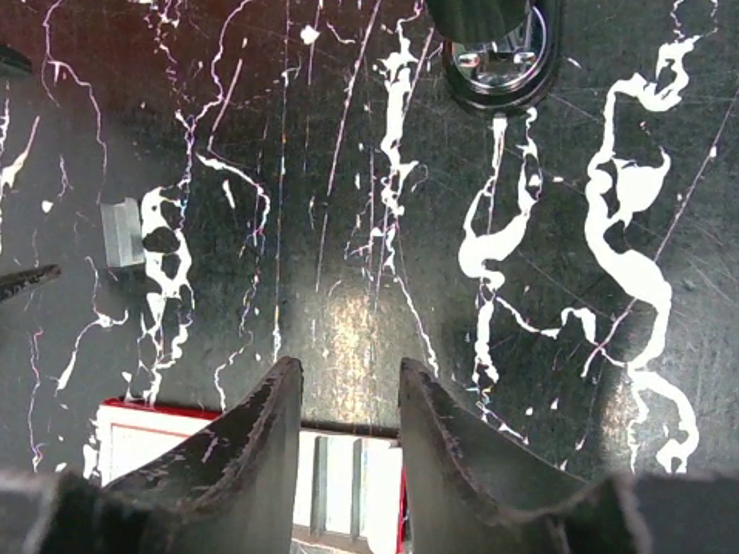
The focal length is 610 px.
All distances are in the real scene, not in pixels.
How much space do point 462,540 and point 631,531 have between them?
35 millimetres

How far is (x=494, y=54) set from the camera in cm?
18.7

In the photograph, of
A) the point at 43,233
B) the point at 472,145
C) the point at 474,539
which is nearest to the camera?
the point at 474,539

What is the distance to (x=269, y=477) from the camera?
8.7 centimetres

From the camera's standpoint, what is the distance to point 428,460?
91mm

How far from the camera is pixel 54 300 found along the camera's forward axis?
258 millimetres

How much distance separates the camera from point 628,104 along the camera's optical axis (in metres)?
0.19

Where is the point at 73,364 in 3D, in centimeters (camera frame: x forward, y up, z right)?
(25.4, -3.8, -12.7)

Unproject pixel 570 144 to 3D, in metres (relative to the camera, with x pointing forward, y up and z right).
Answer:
(0.192, 0.042, 0.063)

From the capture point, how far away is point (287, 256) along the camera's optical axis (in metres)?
0.22

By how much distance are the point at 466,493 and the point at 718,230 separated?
147 millimetres

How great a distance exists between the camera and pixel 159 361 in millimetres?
240

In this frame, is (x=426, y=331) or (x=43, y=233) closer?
(x=426, y=331)

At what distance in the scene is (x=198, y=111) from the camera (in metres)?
0.24

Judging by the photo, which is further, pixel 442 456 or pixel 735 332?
pixel 735 332

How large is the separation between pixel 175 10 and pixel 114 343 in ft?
0.45

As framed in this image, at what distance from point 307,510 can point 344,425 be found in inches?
1.32

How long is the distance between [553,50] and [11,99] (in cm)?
22.9

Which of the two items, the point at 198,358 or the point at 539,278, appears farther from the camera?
the point at 198,358

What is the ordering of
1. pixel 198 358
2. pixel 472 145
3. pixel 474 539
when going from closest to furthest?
pixel 474 539 < pixel 472 145 < pixel 198 358

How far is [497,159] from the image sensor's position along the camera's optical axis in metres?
0.20

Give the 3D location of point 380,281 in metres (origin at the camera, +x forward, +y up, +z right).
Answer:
(0.211, -0.002, 0.004)
